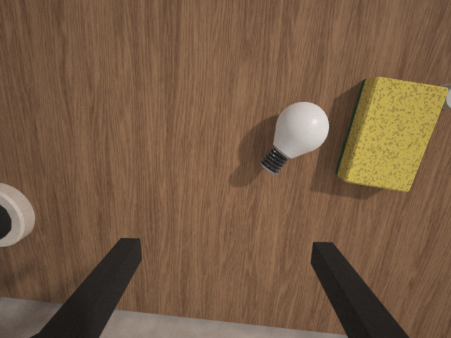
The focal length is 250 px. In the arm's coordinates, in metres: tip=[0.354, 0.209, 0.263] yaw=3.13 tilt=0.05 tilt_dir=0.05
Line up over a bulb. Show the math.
Bulb: at (296, 134)
Spot straight below the gripper: (235, 151)
Gap right in the picture ≈ 0.062 m
Gap up in the picture ≈ 0.030 m
Picture right, in the arm's axes = (cos(yaw), sin(yaw)) = (cos(3.13), sin(3.13)) = (-1.000, 0.012)
Picture up, in the arm's axes = (-sin(yaw), cos(yaw)) = (-0.012, -1.000)
Move = gap right × picture right + gap up × picture up = 0.062 × (-1.000, 0.012) + 0.030 × (-0.012, -1.000) = (-0.062, -0.029) m
Target = tip + move = (0.354, 0.209) + (-0.062, -0.029) = (0.292, 0.180) m
Length of the move = √((-0.062)² + (-0.029)²) = 0.068 m
Lined up before the move (within 0.02 m)? 0.068 ≥ 0.02, so no
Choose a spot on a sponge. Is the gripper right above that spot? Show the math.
Sponge: at (389, 133)
Spot straight below the gripper: (235, 151)
Gap right in the picture ≈ 0.164 m
Gap up in the picture ≈ 0.031 m
Picture right, in the arm's axes = (cos(yaw), sin(yaw)) = (cos(3.13), sin(3.13)) = (-1.000, 0.012)
Picture up, in the arm's axes = (-sin(yaw), cos(yaw)) = (-0.012, -1.000)
Move = gap right × picture right + gap up × picture up = 0.164 × (-1.000, 0.012) + 0.031 × (-0.012, -1.000) = (-0.164, -0.029) m
Target = tip + move = (0.354, 0.209) + (-0.164, -0.029) = (0.190, 0.180) m
Length of the move = √((-0.164)² + (-0.029)²) = 0.167 m
Lined up (within 0.02 m)? 0.167 ≥ 0.02, so no
